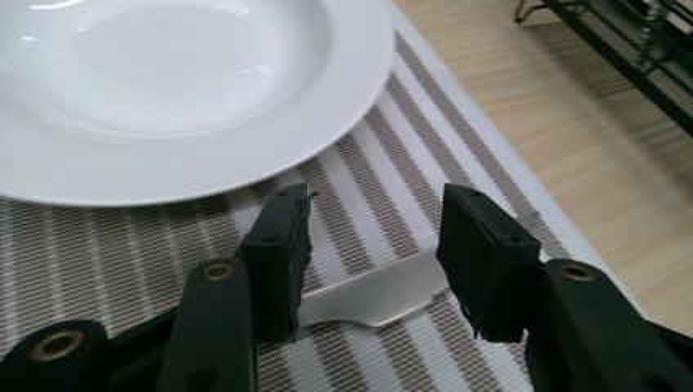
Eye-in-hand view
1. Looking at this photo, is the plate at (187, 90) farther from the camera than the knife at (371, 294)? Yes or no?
Yes.
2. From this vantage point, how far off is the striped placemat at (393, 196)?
0.165 m.
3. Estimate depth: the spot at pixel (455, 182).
0.176 m.
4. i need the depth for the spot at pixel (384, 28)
0.173 m.
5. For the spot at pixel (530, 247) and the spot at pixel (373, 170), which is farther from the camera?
The spot at pixel (373, 170).
